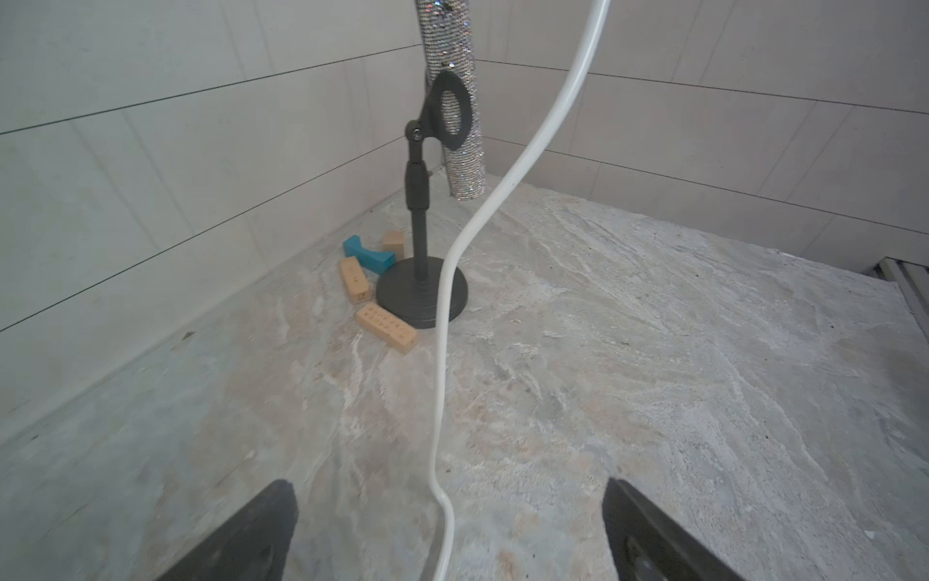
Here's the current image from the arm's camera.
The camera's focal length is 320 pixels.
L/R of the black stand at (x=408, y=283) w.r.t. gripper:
Left
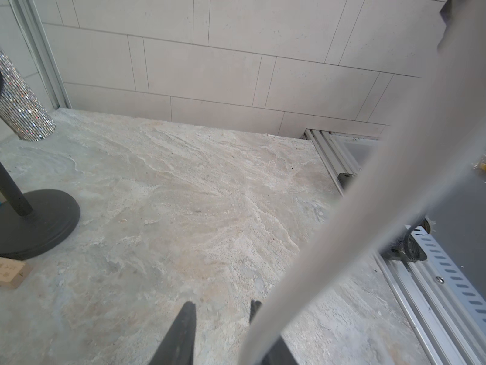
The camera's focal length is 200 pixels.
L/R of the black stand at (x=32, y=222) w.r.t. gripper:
Left
